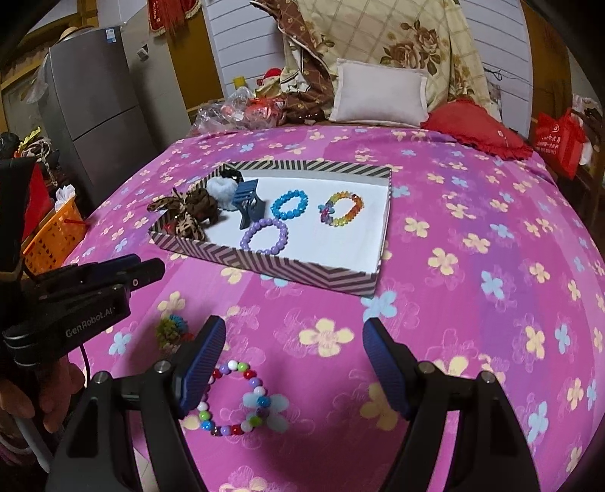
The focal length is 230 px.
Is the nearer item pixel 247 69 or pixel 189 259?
pixel 189 259

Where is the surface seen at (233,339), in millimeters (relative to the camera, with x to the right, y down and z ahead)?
(-56, 77, 208)

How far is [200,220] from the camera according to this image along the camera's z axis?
336mm

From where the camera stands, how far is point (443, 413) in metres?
0.05

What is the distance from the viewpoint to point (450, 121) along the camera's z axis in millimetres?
534

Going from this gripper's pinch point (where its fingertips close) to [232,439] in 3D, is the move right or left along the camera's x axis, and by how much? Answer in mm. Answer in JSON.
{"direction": "left", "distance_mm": 49}

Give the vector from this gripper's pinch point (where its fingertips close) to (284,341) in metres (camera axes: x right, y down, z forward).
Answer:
(-0.007, 0.038, 0.070)

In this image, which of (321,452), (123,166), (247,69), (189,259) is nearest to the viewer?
(321,452)

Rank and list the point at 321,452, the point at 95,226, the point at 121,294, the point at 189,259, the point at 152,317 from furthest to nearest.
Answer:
the point at 95,226 → the point at 189,259 → the point at 152,317 → the point at 321,452 → the point at 121,294

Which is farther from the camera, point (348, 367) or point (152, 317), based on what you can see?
point (152, 317)

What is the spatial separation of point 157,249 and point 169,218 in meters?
0.05

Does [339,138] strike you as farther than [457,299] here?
Yes

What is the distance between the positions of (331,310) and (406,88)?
992 millimetres

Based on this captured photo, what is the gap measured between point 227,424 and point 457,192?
1.503 ft

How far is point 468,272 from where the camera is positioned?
0.684 feet

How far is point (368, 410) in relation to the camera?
0.14m

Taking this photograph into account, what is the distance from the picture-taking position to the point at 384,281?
225 mm

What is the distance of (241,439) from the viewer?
139 millimetres

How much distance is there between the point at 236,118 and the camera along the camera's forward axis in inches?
36.51

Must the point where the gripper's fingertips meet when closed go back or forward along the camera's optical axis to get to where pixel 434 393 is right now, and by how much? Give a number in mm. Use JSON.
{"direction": "back", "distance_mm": 73}

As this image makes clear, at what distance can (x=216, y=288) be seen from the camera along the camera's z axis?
0.26 metres

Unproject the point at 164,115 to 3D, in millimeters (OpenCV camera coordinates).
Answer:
(-970, -1091, 1325)

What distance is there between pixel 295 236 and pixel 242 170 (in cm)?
23.4

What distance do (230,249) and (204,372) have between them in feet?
0.57

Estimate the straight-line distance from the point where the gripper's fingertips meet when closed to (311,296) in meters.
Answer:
0.10

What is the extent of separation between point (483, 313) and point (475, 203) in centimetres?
22.0

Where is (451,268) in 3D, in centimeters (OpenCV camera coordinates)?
(18.2, 1.0, 21.8)
